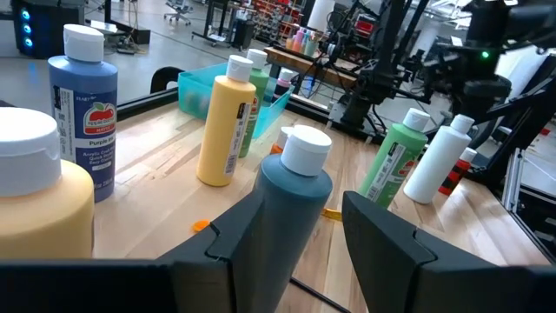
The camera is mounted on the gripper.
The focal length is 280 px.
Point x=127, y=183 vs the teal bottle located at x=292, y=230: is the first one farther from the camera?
Yep.
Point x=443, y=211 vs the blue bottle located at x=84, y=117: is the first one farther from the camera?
Yep.
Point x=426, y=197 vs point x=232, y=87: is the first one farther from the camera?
Yep.
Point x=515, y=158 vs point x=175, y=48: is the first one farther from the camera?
Nope.
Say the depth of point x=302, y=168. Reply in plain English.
Approximately 16.7 cm.
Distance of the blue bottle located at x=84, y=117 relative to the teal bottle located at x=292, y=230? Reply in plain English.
21.9 cm
